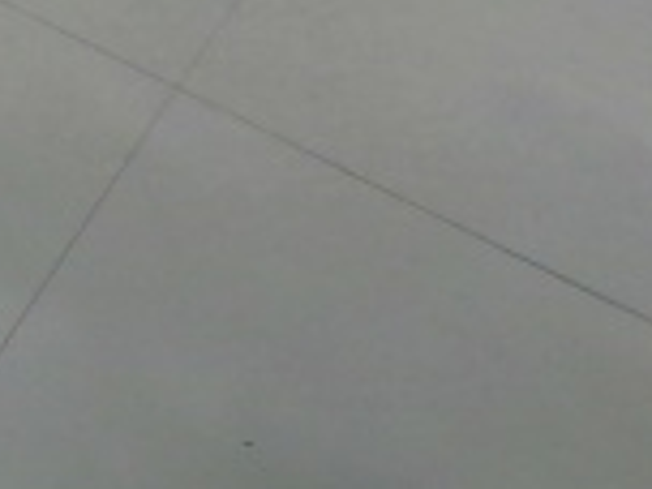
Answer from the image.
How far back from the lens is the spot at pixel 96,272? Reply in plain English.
I'd say 18.9 cm.
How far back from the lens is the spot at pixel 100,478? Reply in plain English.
I'd say 17.6 cm.
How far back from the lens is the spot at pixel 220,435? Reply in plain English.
I'd say 17.9 cm.
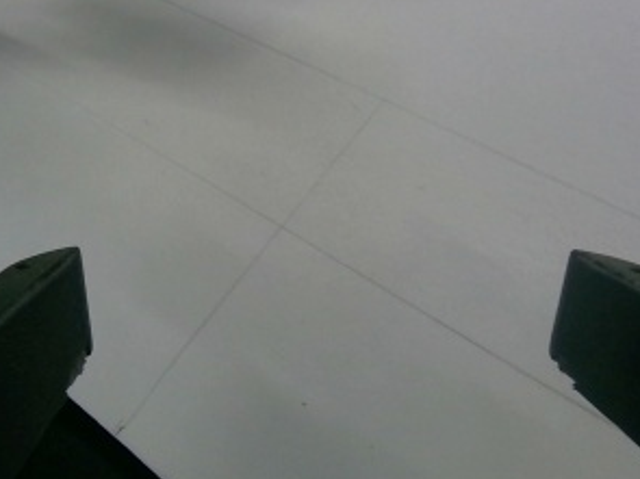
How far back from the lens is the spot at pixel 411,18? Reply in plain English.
I'd say 28.3 cm.
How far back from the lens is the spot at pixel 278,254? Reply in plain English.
I'd say 20.9 cm.
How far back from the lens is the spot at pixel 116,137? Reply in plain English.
I'd say 23.6 cm.
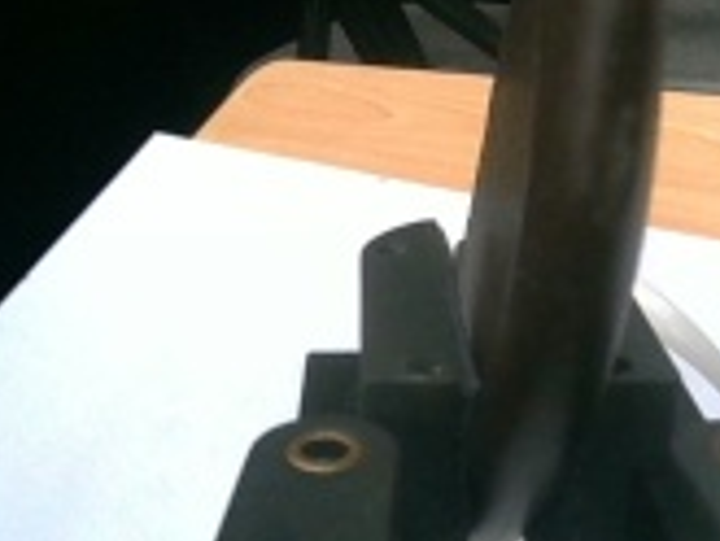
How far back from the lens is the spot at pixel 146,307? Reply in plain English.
I'd say 49.7 cm.
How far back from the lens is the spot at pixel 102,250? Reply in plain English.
I'd say 55.0 cm.
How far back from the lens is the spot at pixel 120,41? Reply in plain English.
I'd say 134.7 cm.
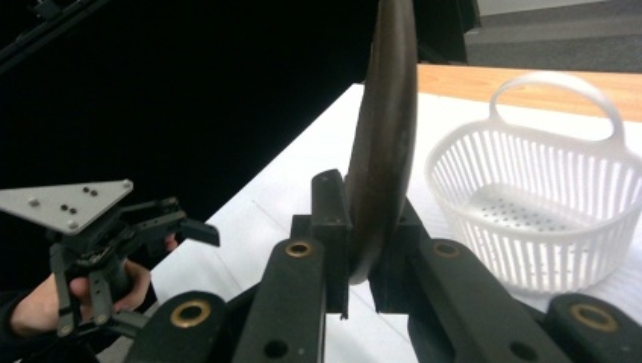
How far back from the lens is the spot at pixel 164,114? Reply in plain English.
I'd say 108.0 cm.
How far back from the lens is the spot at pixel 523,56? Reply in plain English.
I'd say 142.6 cm.
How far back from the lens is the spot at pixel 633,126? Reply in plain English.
I'd say 31.3 cm.
